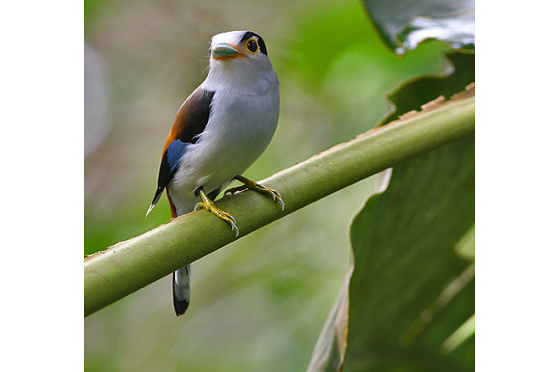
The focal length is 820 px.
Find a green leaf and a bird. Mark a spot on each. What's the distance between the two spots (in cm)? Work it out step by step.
Green leaf: at (413, 268), depth ≈ 50.0 cm
Bird: at (221, 136), depth ≈ 42.7 cm
Gap across the image ≈ 13.6 cm
Depth gap = 50.0 - 42.7 = 7.3 cm
Distance = √(gap across the image² + depth gap²) = √(13.6² + 7.3²) = 15.4 cm
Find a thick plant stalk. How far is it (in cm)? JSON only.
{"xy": [261, 209], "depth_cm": 40.4}
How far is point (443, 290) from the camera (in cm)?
51.6
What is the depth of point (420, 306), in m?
0.511
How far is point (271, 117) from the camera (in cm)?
43.3
